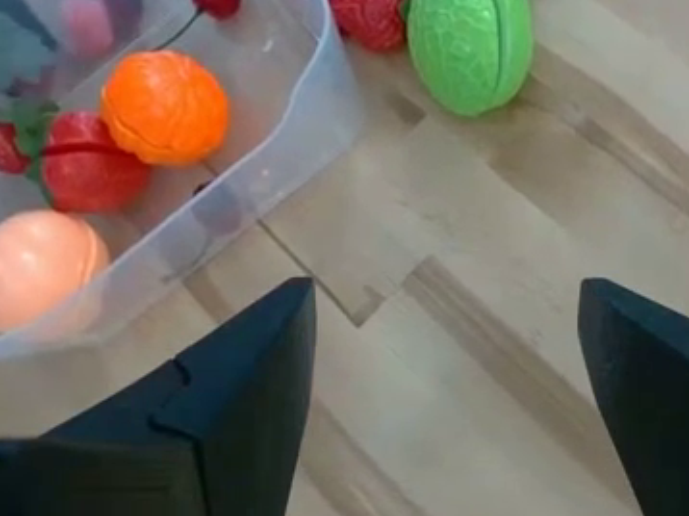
[request] Scanning the photo from top to bottom, which of the pale peach ball seen at <35, 272> or the orange ball seen at <168, 106> would you reach last?
[reply] The pale peach ball.
[request] Would pulling the orange ball seen at <168, 106> toward the pale peach ball seen at <35, 272> mean dragging it to the left in the image?
[reply] Yes.
[request] To widen the gap between the pale peach ball seen at <35, 272> and the orange ball seen at <168, 106>, which way in the picture should the pale peach ball seen at <35, 272> be slid, right or left?
[reply] Left.
[request] Would the red strawberry seen at <83, 164> be cut away before the middle if you cropped the photo bit by bit from its right side?
[reply] No.
[request] Which side edge of the image is the red strawberry seen at <83, 164> not close to, right or left?
[reply] Right.
